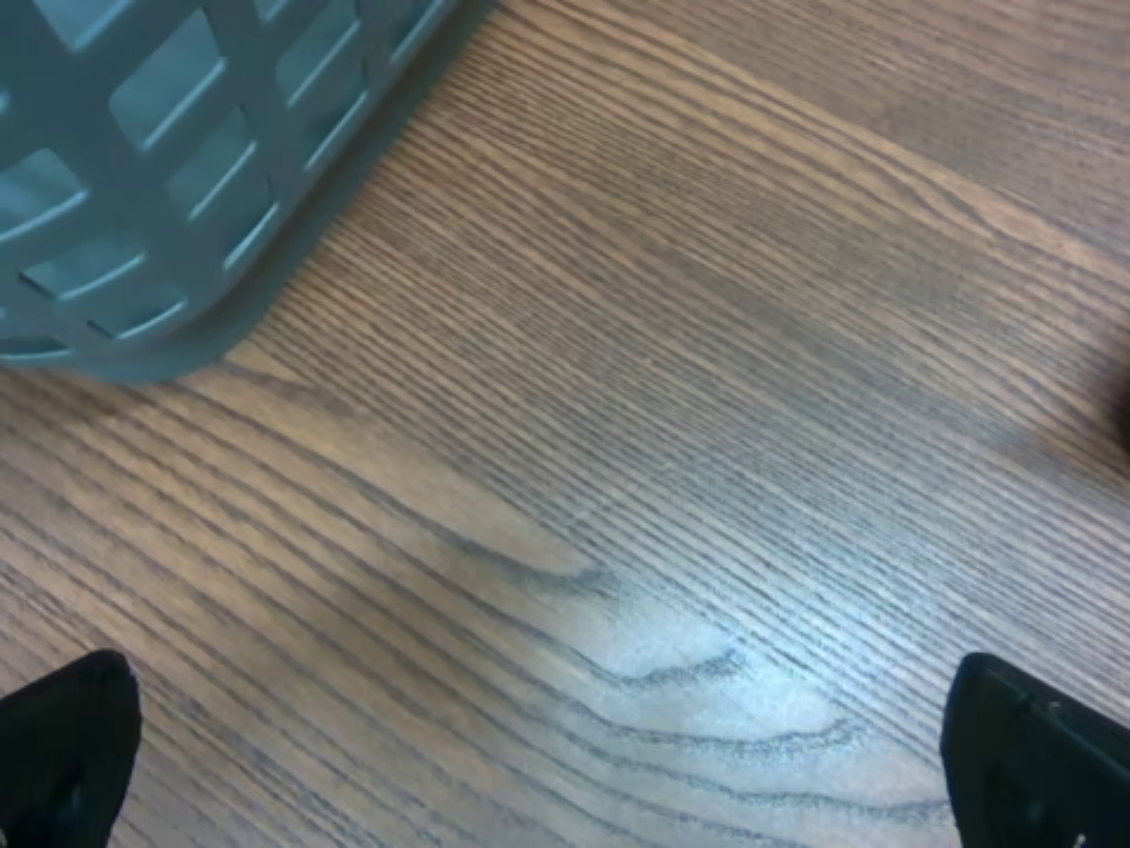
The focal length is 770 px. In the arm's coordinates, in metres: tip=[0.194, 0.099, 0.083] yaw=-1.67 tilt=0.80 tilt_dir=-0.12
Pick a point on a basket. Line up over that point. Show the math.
Basket: pixel (81, 250)
Spot straight below the gripper: (517, 698)
Error right in the image ≈ -0.082 m
Error up in the image ≈ 0.076 m
Image right, in the arm's axes = (cos(yaw), sin(yaw)) = (cos(-1.67), sin(-1.67)) = (-0.099, -0.995)
Image up, in the arm's axes = (-sin(yaw), cos(yaw)) = (0.995, -0.099)
Move = error right · image right + error up · image up = -0.082 · (-0.099, -0.995) + 0.076 · (0.995, -0.099) = (0.084, 0.074) m
New position = tip + move = (0.194, 0.099) + (0.084, 0.074) = (0.278, 0.173) m
Length of the move = √(0.084² + 0.074²) = 0.112 m
Lined up to begin with (within 0.02 m)? 0.112 ≥ 0.02, so no
